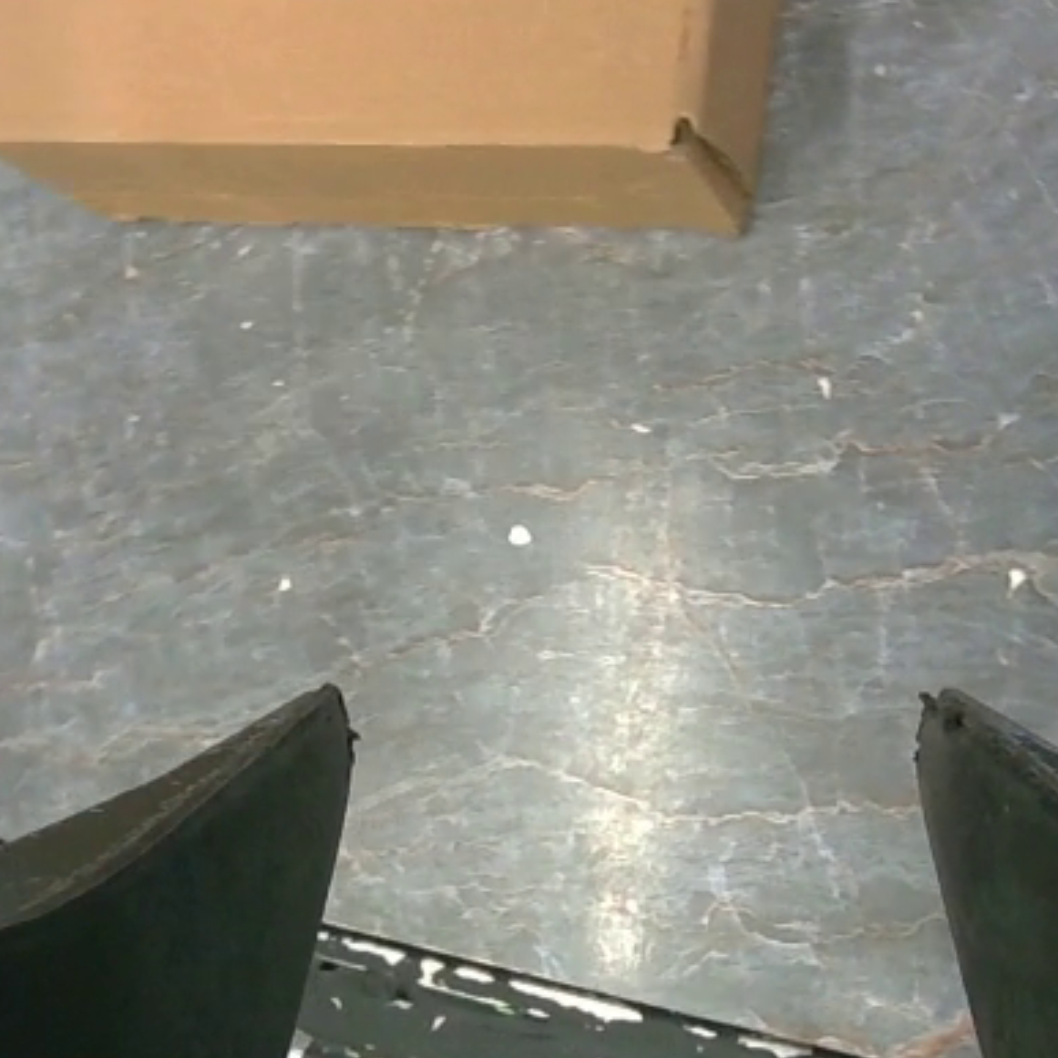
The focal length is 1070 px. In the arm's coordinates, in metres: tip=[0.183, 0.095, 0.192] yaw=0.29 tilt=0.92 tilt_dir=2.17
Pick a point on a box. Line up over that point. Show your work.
Box: pixel (274, 80)
Spot straight below the gripper: (858, 634)
Offset right in the picture: about -0.158 m
Offset up in the picture: about 0.161 m
Picture right, in the arm's axes = (cos(yaw), sin(yaw)) = (cos(0.29), sin(0.29)) = (0.958, 0.286)
Picture up, in the arm's axes = (-sin(yaw), cos(yaw)) = (-0.286, 0.958)
Move = offset right * picture right + offset up * picture up = -0.158 * (0.958, 0.286) + 0.161 * (-0.286, 0.958) = (-0.197, 0.109) m
Target = tip + move = (0.183, 0.095) + (-0.197, 0.109) = (-0.014, 0.204) m
Length of the move = sqrt((-0.197)^2 + 0.109^2) = 0.225 m
Lined up before moving (within 0.02 m)? 0.225 >= 0.02, so no
